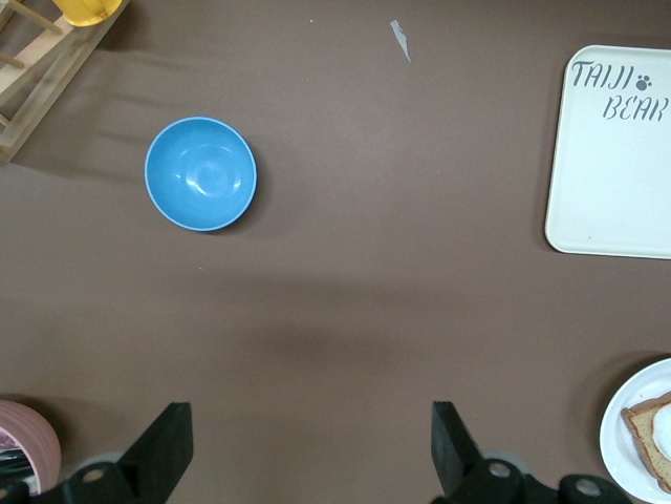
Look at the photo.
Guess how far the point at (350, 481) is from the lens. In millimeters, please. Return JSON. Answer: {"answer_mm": 594}
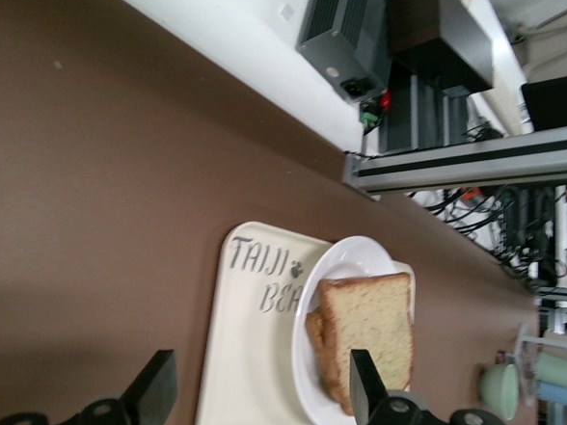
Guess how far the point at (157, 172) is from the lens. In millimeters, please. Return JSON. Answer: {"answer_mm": 307}
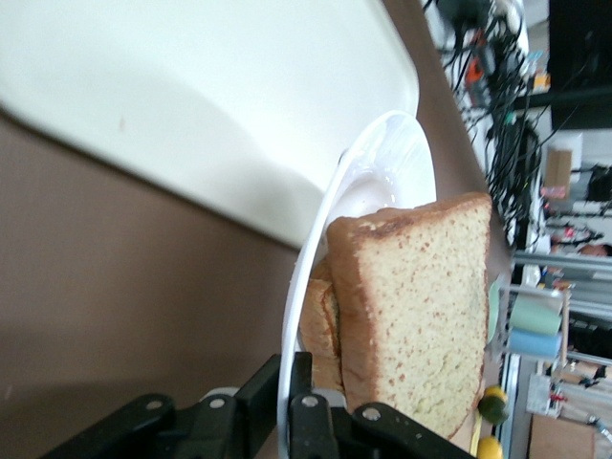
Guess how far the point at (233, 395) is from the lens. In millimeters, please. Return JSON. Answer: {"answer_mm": 121}
